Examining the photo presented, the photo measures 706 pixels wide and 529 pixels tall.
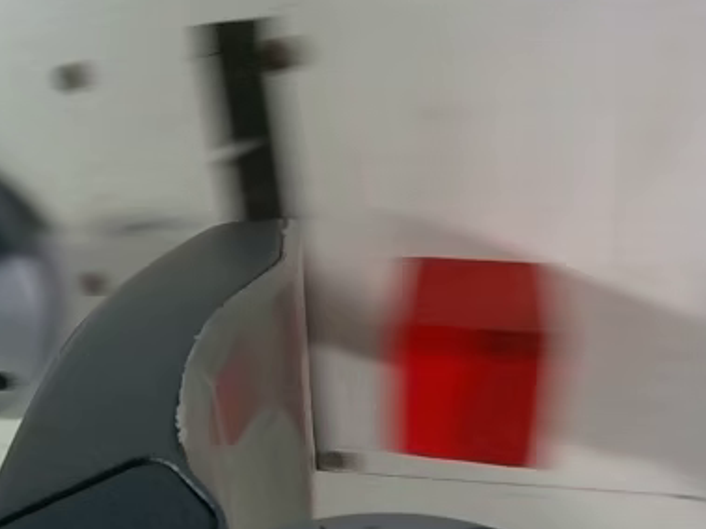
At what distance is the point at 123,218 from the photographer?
224 millimetres

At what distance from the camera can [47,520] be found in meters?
0.067

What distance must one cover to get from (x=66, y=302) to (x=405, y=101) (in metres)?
0.131

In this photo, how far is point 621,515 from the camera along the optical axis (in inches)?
9.47

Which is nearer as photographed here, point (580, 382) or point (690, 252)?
point (690, 252)

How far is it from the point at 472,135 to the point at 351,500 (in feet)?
0.449

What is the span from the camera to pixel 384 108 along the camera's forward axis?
0.645ft

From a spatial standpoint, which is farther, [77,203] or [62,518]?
[77,203]

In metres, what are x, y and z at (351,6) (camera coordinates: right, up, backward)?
(-0.001, 0.065, -0.187)

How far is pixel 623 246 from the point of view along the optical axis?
0.663ft

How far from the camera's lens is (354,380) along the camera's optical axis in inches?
9.26

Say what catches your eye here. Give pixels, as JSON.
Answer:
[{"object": "red cube", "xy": [470, 360]}]

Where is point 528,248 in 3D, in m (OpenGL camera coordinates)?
(0.048, 0.004, -0.207)

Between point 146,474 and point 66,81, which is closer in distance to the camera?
point 146,474

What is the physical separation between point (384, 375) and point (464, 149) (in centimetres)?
7.7

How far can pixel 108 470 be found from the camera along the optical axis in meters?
0.071

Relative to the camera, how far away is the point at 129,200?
22.1 centimetres

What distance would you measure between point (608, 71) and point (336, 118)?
0.069 metres
